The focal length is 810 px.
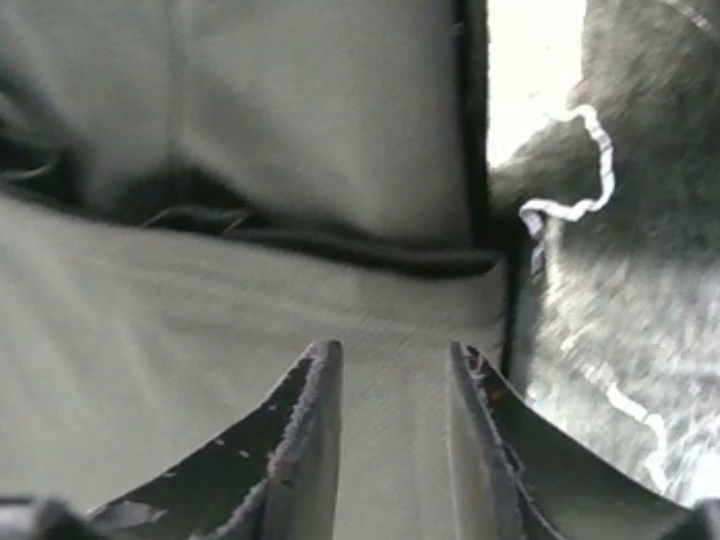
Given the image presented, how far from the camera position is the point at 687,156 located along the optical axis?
0.438ft

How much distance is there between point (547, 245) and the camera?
0.157 meters

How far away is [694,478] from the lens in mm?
167

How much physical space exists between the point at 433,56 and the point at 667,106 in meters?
0.042

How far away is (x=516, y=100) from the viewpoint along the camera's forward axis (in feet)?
0.477

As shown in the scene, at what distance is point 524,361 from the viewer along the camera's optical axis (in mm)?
176

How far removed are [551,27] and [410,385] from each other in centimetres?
8.3

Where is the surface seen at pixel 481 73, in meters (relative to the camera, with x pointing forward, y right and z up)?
(0.147, 0.022, 0.036)

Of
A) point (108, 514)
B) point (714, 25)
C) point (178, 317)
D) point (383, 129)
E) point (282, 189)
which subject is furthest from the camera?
point (178, 317)

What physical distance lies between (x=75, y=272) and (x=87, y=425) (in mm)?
72

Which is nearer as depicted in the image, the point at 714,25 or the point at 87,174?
the point at 714,25

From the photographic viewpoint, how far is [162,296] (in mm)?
209

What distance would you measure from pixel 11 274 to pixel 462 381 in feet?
0.606

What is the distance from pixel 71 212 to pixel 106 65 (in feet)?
0.147

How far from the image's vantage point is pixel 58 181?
0.724ft

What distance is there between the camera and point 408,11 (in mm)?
144

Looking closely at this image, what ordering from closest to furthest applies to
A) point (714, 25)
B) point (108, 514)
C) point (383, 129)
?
1. point (108, 514)
2. point (714, 25)
3. point (383, 129)

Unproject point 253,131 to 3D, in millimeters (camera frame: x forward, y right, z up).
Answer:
(174, -23, 30)

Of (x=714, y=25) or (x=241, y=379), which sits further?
(x=241, y=379)

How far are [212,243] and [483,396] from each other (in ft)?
0.306

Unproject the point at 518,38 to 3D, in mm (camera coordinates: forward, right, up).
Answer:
(139, 28, 41)

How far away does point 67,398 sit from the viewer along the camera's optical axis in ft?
0.912

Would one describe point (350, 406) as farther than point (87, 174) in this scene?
No
